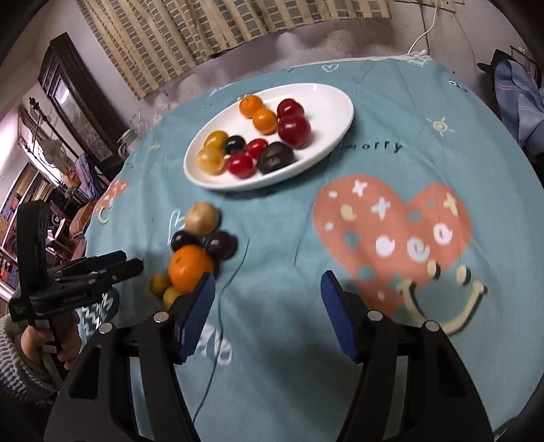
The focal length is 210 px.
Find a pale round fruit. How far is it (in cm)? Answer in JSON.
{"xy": [203, 217], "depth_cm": 21.7}
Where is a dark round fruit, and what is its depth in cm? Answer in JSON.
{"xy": [278, 155], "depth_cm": 21.5}
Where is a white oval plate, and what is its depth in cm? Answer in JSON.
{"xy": [327, 108], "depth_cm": 26.7}
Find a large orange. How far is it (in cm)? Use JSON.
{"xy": [189, 263], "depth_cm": 17.5}
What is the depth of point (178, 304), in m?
0.08
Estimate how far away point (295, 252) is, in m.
0.18
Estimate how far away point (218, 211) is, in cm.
24.5
